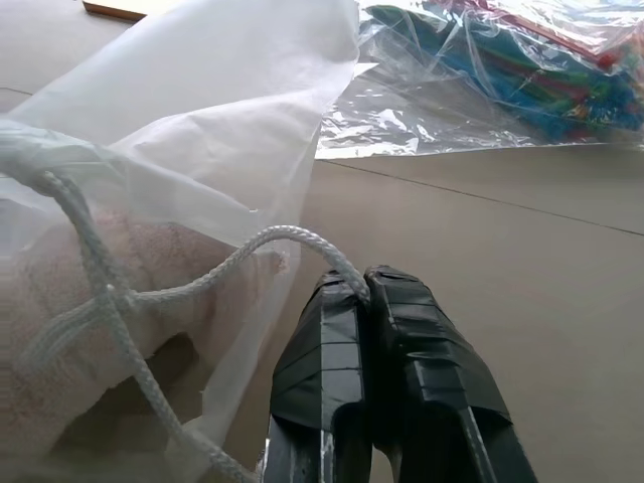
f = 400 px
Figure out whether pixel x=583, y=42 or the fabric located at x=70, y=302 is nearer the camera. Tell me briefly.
Should be the fabric located at x=70, y=302.
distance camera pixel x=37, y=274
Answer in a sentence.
It's about 101 mm away.
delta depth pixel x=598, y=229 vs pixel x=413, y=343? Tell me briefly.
Something like 123 mm.
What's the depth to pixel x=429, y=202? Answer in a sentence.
It's 191 mm away.
